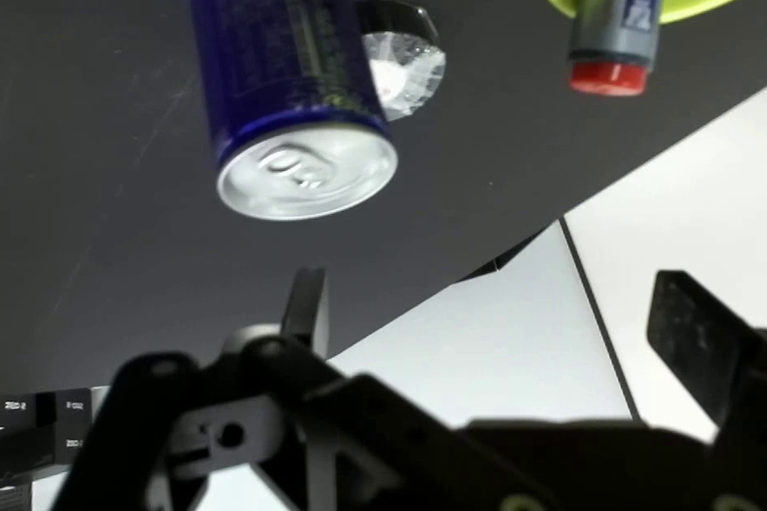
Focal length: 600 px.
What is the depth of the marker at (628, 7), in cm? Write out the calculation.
Actual size ≈ 1.9 cm
Opposite edges: (578, 0), (661, 12)
Size in pixels = √((661 − 578)² + (12 − 0)²) = 84 px
Distance from the camera = focal length × actual size ÷ size in pixels = 600 × 1.9 ÷ 84 = 13.6 cm
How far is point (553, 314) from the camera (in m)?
1.15
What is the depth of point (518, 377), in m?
1.13
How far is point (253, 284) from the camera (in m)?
0.56
